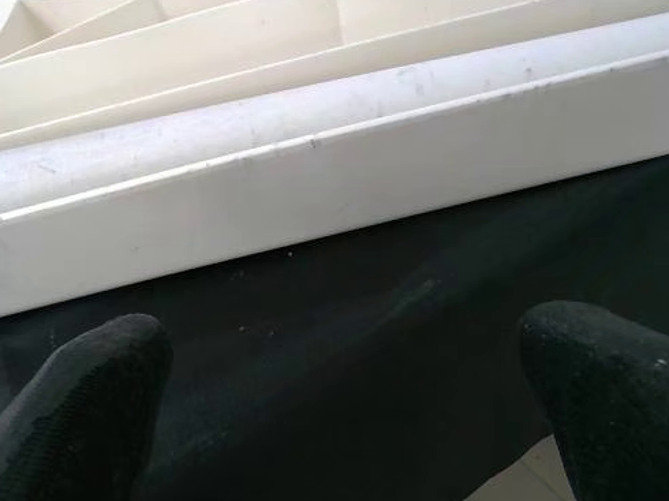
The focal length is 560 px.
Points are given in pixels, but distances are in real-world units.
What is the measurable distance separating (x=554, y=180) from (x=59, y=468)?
161mm

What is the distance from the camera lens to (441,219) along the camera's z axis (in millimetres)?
179

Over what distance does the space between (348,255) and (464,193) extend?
0.041 metres

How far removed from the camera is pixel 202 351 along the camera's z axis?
0.154 metres

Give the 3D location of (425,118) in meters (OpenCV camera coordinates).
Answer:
(0.025, -0.037, 0.159)

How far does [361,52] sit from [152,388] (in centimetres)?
13.4

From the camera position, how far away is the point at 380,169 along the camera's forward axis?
0.543ft

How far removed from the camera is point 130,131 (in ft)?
0.535

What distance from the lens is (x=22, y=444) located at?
0.059 m

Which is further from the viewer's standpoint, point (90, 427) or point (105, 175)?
point (105, 175)

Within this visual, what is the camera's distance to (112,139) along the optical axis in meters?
0.162

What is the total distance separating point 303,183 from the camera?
0.542ft

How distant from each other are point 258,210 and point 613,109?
105mm

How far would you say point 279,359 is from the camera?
5.95 inches

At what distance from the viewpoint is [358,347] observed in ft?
0.498

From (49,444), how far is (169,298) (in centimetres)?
11.0

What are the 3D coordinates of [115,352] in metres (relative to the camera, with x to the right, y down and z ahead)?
(-0.032, 0.015, 0.079)

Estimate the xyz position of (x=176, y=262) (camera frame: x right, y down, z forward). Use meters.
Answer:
(-0.049, 0.004, 0.172)

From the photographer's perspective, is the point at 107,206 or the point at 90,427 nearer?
the point at 90,427

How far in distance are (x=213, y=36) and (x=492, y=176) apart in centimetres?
13.8

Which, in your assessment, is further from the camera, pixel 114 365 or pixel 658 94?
pixel 658 94
